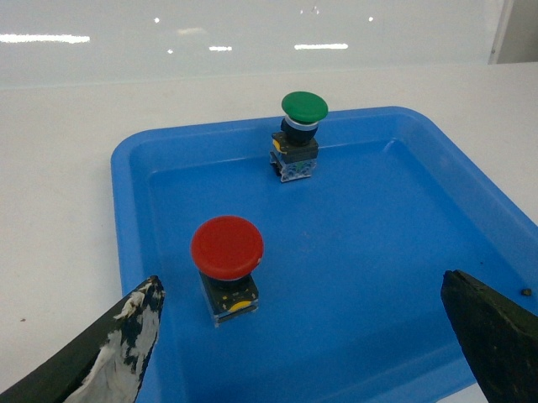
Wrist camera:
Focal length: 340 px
Query: How far forward of the tool tip is the red button located at <226, 248>, along the tool axis, in mm? Roughly is fine.
Result: Approx. 66 millimeters
Query: My fingers vs the red button located at <226, 248>: how far apart, left to right, in mm? Roughly is fine.
Result: 34 millimeters to the left
